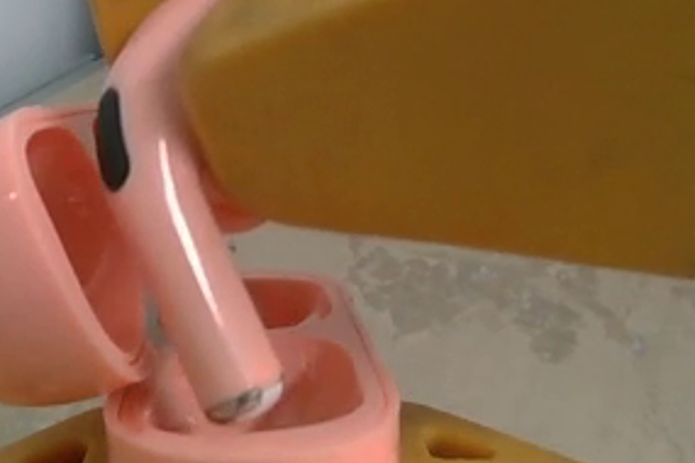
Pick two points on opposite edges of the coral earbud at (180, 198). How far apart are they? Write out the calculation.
Physical size: about 3.0 cm
Endpoints: (154, 13), (212, 423)
Size in pixels = sqrt((212 - 154)^2 + (423 - 13)^2) = 414 px
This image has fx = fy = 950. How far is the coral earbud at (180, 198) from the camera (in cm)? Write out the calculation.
Distance from the camera = focal length * physical size / size in pixels = 950 * 3.0 / 414 = 6.9 cm
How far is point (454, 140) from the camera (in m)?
0.06
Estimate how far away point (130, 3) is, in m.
0.08
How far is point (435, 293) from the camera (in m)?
0.61
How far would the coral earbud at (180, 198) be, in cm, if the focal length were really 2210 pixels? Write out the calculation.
Distance from the camera = focal length * physical size / size in pixels = 2210 * 3.0 / 414 = 16.0 cm
